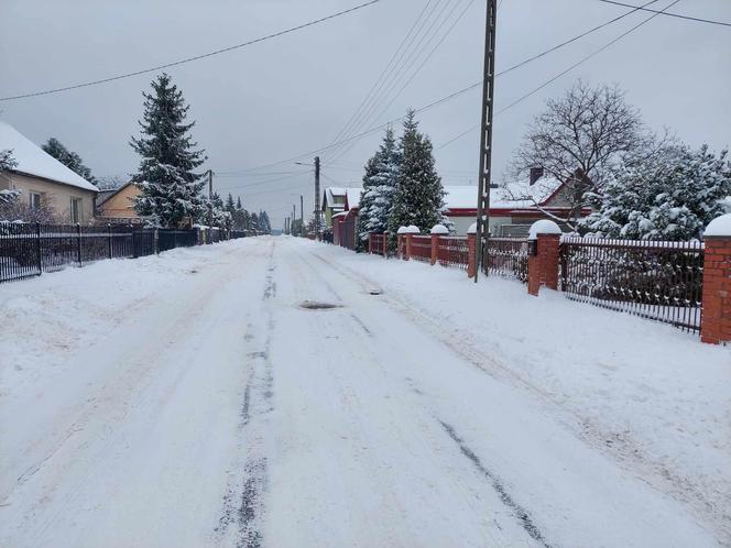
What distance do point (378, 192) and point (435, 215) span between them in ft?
19.5

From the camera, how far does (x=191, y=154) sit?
3014cm

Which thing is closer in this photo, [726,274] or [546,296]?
[726,274]

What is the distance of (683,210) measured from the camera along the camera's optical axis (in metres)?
9.54

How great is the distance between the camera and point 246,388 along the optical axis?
16.8ft

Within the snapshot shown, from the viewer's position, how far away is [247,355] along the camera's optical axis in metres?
6.41

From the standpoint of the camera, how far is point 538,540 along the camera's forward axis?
8.93 ft

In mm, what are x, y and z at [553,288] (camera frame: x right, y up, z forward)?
(4028, -319, 10375)

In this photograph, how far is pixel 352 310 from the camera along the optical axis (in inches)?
394

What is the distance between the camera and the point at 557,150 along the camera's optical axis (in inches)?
1017

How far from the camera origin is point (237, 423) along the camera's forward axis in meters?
4.23

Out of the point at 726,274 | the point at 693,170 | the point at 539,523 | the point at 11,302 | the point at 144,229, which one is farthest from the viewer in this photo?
the point at 144,229

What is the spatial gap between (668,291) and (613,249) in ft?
4.08

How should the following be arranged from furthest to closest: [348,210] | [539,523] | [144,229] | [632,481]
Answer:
1. [348,210]
2. [144,229]
3. [632,481]
4. [539,523]

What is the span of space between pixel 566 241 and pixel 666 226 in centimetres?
192

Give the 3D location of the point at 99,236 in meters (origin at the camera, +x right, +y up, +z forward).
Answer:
(-9.03, 1.29, 16.42)

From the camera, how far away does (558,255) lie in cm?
1021

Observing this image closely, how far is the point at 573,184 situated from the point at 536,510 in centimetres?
2522

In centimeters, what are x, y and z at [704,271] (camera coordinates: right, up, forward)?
(441, 4, 630)

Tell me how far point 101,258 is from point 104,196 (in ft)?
179

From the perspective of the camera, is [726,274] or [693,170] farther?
[693,170]

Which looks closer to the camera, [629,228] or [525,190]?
[629,228]

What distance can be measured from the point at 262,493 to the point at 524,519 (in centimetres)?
164
